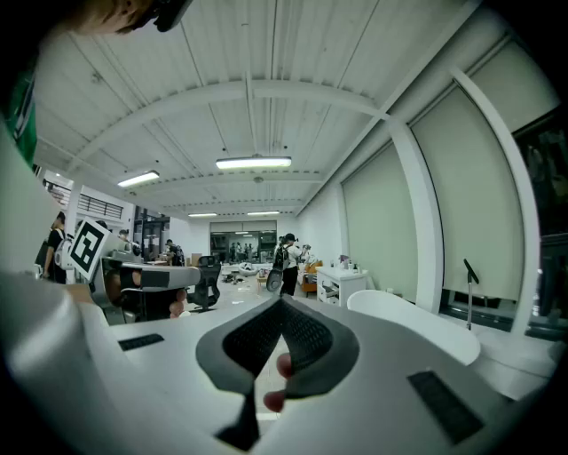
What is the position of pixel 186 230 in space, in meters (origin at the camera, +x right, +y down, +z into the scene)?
(-4.201, 0.084, 5.169)

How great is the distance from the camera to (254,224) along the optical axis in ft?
17.710

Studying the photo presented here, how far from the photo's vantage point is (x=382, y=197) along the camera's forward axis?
5.453 feet

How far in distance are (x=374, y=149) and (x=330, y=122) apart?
2.516ft

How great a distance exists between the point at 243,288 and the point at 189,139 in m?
3.888

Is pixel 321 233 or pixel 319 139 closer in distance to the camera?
pixel 319 139

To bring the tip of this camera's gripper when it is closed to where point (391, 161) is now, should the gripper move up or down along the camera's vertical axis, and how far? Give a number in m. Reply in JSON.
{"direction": "up", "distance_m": 0.958}

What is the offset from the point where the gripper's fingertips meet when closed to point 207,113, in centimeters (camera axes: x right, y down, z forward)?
(-91.8, -147.4, 110.7)

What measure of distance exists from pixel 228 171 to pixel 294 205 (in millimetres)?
2686

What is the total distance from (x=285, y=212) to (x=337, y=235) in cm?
293.4

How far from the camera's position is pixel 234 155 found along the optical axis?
2.166 m

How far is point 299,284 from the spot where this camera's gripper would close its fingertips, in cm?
415.3

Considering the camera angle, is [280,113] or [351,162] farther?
[351,162]

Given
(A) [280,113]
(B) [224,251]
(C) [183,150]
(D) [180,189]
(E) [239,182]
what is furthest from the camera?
(B) [224,251]

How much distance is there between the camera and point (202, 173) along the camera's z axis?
2603 mm

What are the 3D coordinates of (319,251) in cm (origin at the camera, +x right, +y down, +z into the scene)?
(106.5, 65.1, 378.7)

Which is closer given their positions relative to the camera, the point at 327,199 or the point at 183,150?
the point at 183,150

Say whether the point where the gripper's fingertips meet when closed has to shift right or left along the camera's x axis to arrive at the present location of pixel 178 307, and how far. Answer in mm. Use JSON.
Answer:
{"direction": "left", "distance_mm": 146}

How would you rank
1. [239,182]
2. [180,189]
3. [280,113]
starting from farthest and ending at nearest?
[180,189]
[239,182]
[280,113]

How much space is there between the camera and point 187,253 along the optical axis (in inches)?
201.37

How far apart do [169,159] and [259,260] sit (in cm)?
441.1

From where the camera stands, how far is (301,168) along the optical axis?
274.4 centimetres

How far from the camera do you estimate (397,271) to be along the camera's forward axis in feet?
4.510

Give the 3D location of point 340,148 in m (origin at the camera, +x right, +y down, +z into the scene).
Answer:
(1.014, -1.397, 2.035)

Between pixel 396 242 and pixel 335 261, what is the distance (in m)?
1.490

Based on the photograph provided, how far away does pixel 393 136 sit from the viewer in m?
1.136

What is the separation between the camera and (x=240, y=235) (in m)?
5.292
